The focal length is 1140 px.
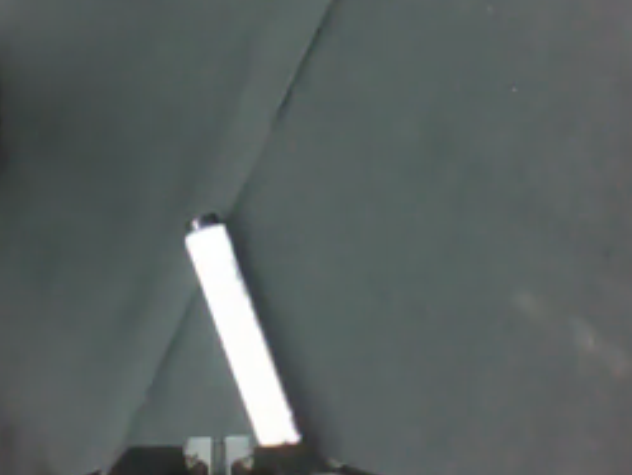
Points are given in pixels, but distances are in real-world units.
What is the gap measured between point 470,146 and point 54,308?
0.170 meters

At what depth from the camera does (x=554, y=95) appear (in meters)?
0.451

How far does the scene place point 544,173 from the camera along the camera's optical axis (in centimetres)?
44.8

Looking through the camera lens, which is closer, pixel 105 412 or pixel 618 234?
pixel 105 412

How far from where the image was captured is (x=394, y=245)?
17.29 inches

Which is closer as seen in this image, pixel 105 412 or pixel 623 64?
pixel 105 412

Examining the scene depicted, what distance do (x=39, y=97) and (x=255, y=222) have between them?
3.72 inches

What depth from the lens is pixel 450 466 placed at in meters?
0.437

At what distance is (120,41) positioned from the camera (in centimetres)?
43.0

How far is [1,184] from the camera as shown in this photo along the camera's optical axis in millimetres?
421

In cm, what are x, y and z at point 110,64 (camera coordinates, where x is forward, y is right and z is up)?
(43.0, -7.8, 6.6)

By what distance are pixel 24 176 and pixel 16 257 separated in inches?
1.20

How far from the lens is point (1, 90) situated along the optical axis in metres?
0.424

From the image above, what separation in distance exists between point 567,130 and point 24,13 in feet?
0.703

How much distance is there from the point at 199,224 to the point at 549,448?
15.4cm

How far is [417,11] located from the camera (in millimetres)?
446

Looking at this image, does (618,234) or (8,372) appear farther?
(618,234)

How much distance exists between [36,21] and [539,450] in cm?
24.8

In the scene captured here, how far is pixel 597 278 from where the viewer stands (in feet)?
1.471

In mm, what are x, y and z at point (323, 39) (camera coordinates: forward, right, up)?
(441, 3, 77)

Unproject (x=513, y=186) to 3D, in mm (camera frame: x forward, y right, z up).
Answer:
(447, 76, 20)
